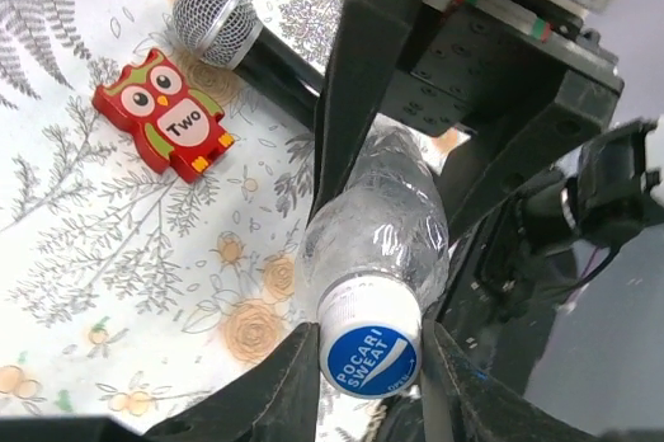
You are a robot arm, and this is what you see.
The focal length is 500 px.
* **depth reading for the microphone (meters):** 0.289
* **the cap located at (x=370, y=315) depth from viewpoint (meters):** 0.133
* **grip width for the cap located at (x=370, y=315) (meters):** 0.027
